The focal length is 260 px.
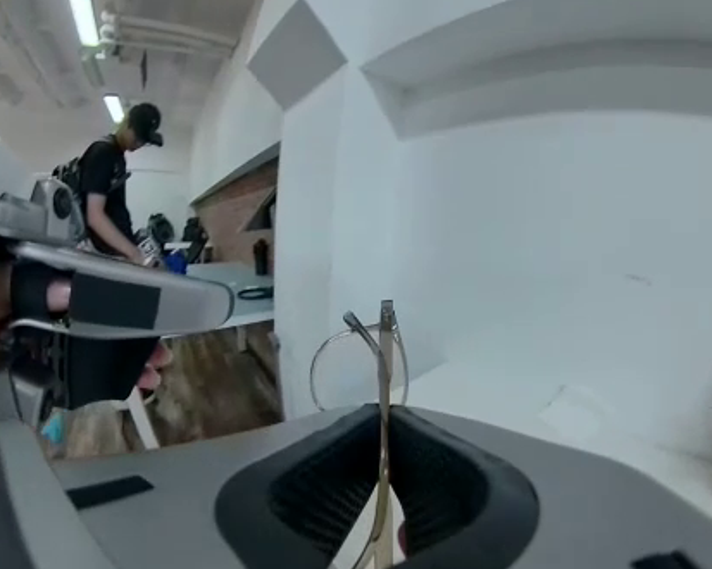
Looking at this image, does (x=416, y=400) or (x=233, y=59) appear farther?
(x=233, y=59)

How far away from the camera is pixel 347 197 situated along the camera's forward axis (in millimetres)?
601

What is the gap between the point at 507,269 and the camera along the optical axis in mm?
463

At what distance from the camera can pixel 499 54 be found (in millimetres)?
383

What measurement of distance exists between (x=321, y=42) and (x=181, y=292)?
28.05 inches

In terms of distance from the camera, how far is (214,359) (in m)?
1.941

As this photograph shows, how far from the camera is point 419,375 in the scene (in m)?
0.677

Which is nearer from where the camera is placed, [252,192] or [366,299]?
[366,299]

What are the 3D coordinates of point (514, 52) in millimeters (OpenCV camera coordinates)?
(310, -480, 361)

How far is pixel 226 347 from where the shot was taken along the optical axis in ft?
6.969

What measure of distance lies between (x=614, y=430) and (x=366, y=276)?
2.119 ft

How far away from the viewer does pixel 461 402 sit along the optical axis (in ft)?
1.470

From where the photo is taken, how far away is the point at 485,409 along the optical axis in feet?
1.385

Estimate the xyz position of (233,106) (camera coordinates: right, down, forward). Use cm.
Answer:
(-97.2, -134.3, 169.6)

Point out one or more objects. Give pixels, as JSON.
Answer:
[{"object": "glasses", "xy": [362, 352]}, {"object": "person", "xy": [121, 187]}]

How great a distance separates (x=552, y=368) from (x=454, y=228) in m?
0.360

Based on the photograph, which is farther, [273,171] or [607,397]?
[273,171]

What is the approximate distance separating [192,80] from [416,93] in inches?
158.79
